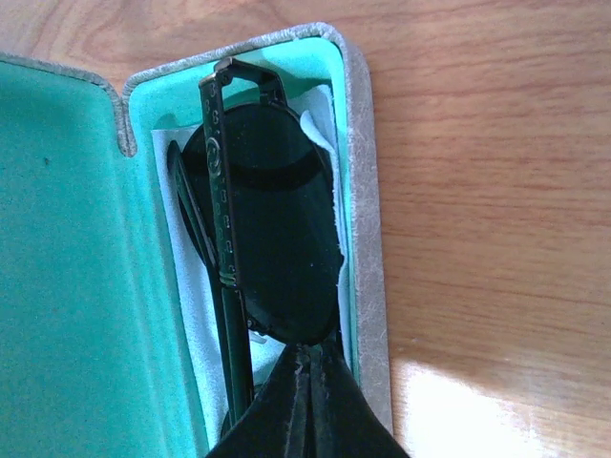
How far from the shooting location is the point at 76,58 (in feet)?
0.425

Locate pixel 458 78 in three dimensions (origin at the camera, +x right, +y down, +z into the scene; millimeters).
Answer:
(32, -31, 78)

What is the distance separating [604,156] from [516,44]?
0.027 metres

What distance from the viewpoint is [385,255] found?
0.305 feet

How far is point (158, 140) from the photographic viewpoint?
0.105 metres

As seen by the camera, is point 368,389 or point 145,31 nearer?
point 368,389

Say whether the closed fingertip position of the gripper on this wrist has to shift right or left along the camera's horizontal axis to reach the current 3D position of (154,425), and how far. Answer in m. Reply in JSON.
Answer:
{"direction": "left", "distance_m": 0.043}

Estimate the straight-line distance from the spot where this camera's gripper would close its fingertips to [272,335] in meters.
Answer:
0.011

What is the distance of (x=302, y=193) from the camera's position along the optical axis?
89 millimetres

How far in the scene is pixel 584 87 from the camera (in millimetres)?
69

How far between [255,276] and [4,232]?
0.177 feet

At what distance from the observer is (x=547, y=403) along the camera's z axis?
8.2 centimetres

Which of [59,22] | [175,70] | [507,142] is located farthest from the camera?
[59,22]

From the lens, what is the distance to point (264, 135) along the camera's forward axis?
9.0cm

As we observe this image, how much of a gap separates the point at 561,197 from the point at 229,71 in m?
0.075

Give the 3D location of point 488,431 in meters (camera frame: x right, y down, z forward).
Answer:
(0.045, 0.050, 0.090)

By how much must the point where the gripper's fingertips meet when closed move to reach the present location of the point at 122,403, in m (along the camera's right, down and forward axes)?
(-0.049, 0.013, 0.000)

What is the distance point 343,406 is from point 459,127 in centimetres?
6.1

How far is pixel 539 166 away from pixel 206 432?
11.3 cm

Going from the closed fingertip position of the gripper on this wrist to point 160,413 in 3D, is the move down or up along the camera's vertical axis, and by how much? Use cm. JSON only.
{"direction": "down", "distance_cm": 2.0}

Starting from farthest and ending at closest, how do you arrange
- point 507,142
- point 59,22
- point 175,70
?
point 59,22
point 175,70
point 507,142

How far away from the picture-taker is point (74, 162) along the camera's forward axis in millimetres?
87

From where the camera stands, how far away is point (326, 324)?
9.1cm

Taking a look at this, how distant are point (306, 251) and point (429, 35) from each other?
2.15 inches

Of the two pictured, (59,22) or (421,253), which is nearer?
(421,253)

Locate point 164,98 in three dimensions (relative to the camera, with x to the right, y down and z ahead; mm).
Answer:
(-38, -35, 101)

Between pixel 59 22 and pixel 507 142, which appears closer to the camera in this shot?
pixel 507 142
